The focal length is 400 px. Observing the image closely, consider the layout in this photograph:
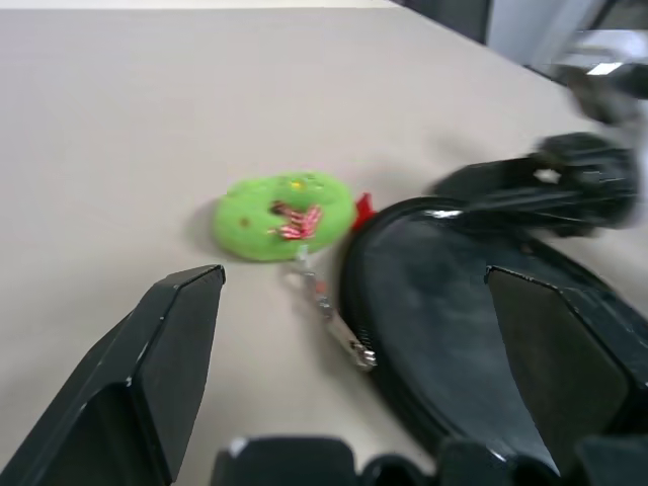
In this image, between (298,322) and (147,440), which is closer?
(147,440)

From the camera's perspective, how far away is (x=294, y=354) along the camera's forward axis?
0.168 metres

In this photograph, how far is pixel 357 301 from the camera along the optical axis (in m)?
0.184

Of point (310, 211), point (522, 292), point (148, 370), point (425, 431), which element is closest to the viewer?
point (148, 370)

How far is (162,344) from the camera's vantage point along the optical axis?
6.6 cm

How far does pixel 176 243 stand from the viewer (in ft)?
0.661

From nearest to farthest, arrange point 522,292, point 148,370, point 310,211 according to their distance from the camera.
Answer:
point 148,370 < point 522,292 < point 310,211

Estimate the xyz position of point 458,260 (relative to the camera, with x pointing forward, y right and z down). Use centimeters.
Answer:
(22.5, 7.6, 0.8)

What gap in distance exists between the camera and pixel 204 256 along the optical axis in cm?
19.8

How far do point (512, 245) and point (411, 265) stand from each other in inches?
3.12

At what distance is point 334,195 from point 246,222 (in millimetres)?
52

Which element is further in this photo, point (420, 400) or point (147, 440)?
point (420, 400)

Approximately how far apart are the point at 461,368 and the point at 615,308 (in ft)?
0.362

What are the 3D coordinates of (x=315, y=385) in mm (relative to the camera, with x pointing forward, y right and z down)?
(160, -3, 56)

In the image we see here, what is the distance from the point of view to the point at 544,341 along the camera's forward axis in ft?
0.258

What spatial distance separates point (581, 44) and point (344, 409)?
0.222 meters

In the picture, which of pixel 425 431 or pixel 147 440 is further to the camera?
pixel 425 431

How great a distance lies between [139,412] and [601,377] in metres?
0.072

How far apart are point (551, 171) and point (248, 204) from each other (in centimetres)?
16.7

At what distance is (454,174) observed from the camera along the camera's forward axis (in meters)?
0.265

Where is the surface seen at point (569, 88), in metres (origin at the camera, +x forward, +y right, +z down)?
(0.222, 0.138, -0.089)

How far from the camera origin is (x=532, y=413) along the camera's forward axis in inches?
3.25

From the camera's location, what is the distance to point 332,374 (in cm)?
16.6
